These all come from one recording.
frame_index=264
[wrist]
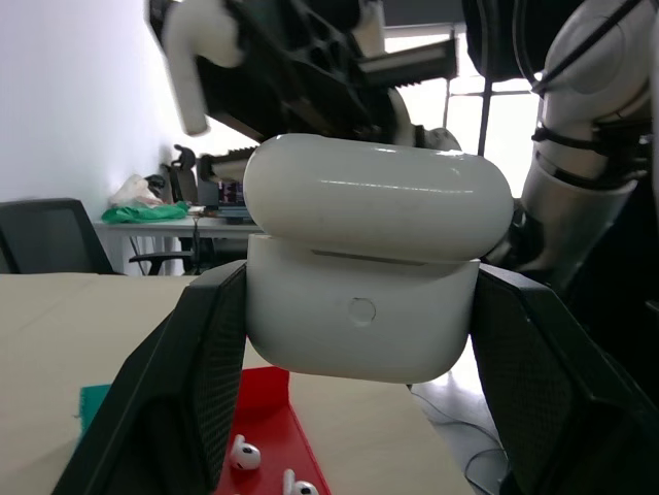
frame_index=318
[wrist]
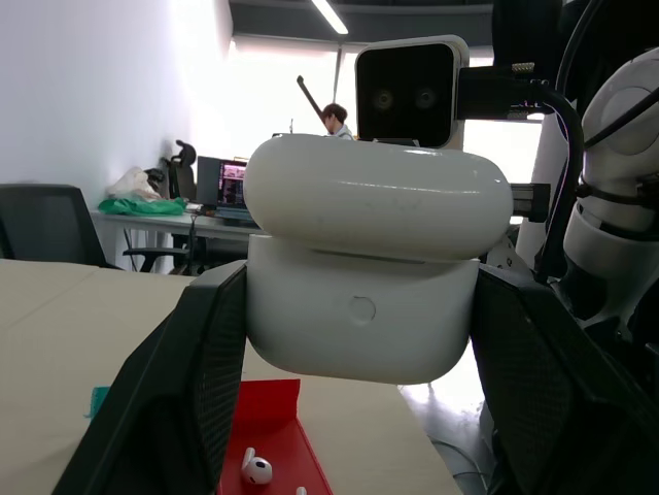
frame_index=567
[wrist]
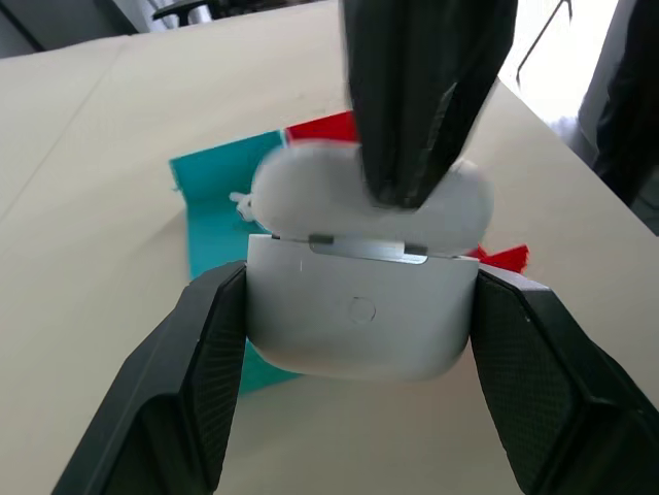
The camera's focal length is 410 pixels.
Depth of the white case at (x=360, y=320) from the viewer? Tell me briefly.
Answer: 8.3 cm.
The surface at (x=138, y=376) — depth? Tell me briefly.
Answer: It's roughly 6.0 cm from the lens.
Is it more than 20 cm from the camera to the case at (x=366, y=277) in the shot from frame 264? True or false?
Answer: false
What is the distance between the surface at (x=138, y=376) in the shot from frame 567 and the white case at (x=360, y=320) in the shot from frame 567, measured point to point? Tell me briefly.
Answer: Roughly 4.2 cm.
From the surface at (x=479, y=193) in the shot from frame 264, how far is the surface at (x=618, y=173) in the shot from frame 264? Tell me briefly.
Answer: Roughly 24.4 cm in a straight line.
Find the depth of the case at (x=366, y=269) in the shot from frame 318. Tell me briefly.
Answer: 8.5 cm, roughly.
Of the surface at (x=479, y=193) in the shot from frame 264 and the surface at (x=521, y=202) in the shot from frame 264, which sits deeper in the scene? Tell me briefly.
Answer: The surface at (x=521, y=202) in the shot from frame 264, by depth.
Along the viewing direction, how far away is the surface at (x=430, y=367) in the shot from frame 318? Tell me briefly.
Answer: Depth: 8.6 cm.
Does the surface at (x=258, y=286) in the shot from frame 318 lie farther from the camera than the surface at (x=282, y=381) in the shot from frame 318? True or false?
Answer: false
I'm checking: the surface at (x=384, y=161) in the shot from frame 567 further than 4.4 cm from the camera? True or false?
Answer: true
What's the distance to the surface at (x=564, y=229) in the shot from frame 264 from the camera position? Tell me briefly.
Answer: Close to 29.4 cm.
